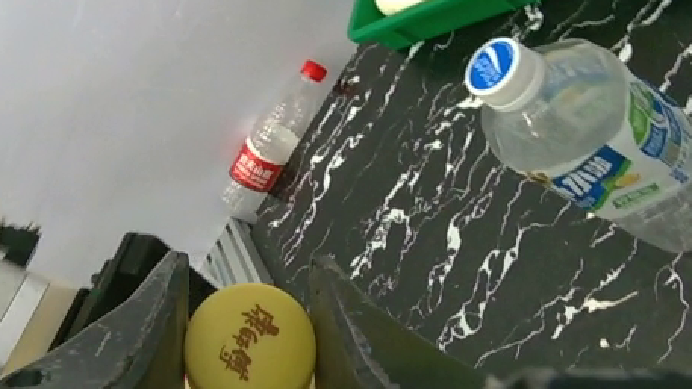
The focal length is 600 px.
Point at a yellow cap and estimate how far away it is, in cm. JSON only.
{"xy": [250, 344], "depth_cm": 12.5}
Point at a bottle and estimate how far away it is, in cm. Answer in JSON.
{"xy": [570, 118], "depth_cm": 26.9}
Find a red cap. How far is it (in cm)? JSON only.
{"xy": [314, 71], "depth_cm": 76.8}
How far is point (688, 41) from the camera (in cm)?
40.2
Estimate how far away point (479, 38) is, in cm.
57.5
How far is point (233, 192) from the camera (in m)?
0.828
